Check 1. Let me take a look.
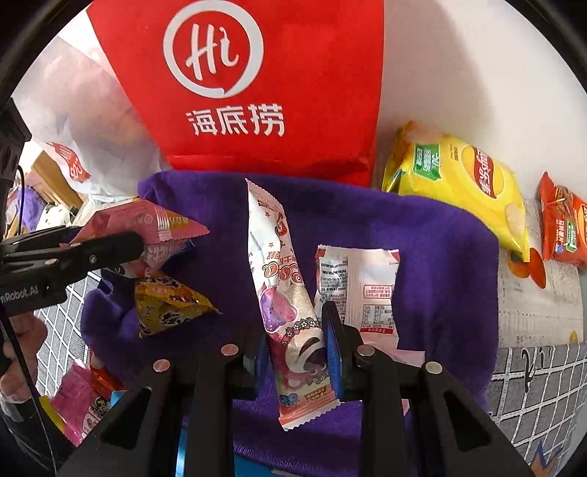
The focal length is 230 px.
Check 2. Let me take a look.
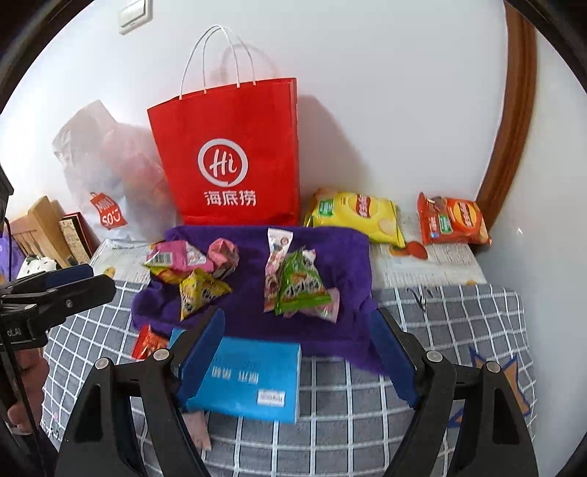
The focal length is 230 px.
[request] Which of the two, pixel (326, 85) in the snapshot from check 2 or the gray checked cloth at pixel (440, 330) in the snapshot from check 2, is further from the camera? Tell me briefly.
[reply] The more distant is pixel (326, 85) in the snapshot from check 2.
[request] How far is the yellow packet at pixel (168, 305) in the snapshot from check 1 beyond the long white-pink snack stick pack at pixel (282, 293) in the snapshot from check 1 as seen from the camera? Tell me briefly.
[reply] The yellow packet at pixel (168, 305) in the snapshot from check 1 sits 3.8cm further back.
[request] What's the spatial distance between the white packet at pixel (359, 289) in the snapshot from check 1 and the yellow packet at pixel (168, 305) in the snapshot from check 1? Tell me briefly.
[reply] About 13.2cm, straight-line.
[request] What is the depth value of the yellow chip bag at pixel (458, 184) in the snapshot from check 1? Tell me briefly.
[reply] Close to 16.1cm.
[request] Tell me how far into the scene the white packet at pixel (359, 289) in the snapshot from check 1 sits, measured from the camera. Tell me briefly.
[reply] 14.8cm, roughly.
